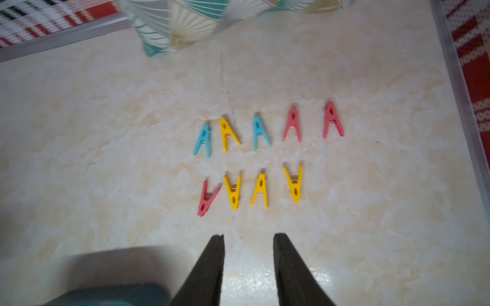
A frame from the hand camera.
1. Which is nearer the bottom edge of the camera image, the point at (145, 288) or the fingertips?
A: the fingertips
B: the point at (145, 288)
B
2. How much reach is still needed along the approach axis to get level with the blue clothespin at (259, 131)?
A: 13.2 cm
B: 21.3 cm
B
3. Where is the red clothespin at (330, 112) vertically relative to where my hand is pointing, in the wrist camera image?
1.5 cm up
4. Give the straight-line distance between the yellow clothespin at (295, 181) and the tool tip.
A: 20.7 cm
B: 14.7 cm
A
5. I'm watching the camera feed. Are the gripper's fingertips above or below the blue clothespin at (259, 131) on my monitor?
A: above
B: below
B
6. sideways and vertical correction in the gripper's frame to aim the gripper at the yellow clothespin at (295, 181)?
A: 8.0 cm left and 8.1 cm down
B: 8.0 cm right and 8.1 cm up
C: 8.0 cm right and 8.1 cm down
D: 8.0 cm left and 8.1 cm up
C
